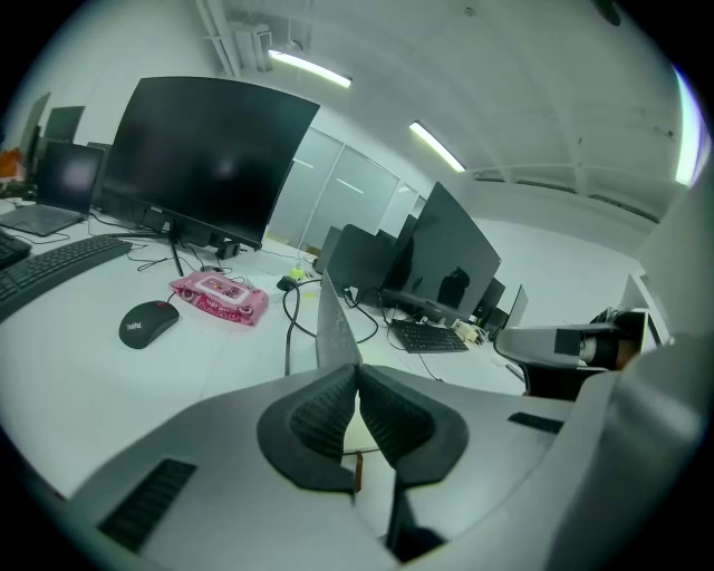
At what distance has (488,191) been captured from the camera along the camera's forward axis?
3071mm

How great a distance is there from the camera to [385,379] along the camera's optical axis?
8.4cm

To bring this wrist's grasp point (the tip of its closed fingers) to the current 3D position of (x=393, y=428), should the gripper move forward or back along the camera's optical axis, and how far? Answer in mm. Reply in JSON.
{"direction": "back", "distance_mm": 37}

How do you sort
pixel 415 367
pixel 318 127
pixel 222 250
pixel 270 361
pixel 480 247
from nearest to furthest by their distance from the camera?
pixel 270 361
pixel 415 367
pixel 222 250
pixel 480 247
pixel 318 127

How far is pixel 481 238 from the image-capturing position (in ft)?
1.927

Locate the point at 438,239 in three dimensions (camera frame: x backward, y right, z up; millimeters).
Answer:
(-505, 266, 137)

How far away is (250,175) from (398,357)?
0.564 metres

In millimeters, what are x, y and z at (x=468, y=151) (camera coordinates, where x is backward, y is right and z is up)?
(-2635, 2338, 2742)

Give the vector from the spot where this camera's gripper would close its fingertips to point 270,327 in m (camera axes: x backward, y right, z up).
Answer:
(-0.195, -0.175, -0.036)

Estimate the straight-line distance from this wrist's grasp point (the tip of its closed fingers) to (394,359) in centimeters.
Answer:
32.9

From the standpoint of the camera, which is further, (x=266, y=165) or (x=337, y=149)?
(x=337, y=149)

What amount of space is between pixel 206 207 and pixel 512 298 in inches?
138.34

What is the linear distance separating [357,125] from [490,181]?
325.8cm

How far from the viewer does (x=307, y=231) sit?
9.584 feet

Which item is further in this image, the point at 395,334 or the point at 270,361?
the point at 395,334

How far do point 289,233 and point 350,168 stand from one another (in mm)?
1623

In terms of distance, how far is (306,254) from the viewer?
3.497 ft

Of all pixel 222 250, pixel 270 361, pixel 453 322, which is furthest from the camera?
pixel 453 322

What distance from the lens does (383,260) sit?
615 millimetres

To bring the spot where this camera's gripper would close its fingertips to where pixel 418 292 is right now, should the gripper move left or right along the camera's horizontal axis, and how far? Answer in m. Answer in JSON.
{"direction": "right", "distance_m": 0.210}

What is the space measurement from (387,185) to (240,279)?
11.086 ft

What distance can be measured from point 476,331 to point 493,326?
1.413 ft

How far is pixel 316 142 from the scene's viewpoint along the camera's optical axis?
2412 mm

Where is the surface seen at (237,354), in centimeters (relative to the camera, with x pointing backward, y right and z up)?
(-21.0, -17.7, -10.8)

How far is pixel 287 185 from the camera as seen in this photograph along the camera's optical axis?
2.544 m

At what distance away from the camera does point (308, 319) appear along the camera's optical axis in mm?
398

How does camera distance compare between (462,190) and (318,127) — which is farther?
(462,190)
